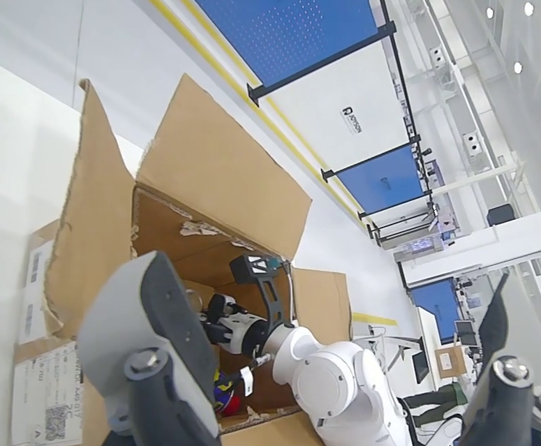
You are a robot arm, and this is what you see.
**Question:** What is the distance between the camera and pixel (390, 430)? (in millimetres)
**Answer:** about 371 mm

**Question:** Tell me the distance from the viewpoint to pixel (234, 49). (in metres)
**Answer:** about 2.446 m

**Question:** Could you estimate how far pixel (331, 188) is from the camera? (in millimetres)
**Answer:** about 4106 mm

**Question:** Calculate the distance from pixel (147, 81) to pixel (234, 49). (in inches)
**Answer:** about 36.9 in

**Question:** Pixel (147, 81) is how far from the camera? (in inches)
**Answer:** about 68.3 in

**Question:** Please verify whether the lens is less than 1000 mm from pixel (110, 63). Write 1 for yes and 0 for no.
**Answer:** 0

